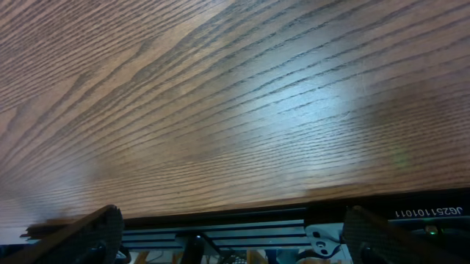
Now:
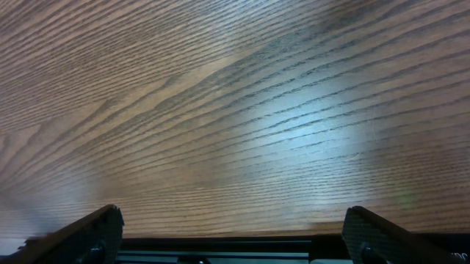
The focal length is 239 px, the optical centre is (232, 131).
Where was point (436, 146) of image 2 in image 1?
[431, 97]
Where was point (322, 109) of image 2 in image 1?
[308, 66]
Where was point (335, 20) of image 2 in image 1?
out of view
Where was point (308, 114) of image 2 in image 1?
[293, 72]
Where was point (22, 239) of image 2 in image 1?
[23, 227]
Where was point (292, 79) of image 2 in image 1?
[273, 34]
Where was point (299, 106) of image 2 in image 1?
[284, 64]
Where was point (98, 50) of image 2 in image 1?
[61, 18]
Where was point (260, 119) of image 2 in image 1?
[243, 82]
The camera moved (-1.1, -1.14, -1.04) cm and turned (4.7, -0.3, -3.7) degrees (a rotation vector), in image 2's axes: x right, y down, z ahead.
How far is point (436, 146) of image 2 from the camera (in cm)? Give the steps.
In image 1: (431, 97)
Lens distortion: small
Without the rotation = (431, 97) rotated by (-4.7, 0.3, 3.7) degrees = (433, 130)
Disparity in y = 130 - 146 = -16 px
Pixels from centre = 130 - 131 = -1 px
Depth = (focal length * move down - pixels from centre * move ahead) / disparity = (239 * (-1.14) - (-1) * (-1.04)) / (-16) = (-272.46 - 1.04) / (-16) = -273.5 / (-16) = 17.1 cm
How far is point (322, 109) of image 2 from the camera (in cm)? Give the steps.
In image 1: (308, 66)
Lens distortion: small
Without the rotation = (308, 66) rotated by (-4.7, 0.3, 3.7) degrees = (311, 91)
Disparity in y = 91 - 109 = -18 px
Pixels from centre = 91 - 131 = -40 px
Depth = (focal length * move down - pixels from centre * move ahead) / disparity = (239 * (-1.14) - (-40) * (-1.04)) / (-18) = (-272.46 - 41.6) / (-18) = -314.06 / (-18) = 17.4 cm
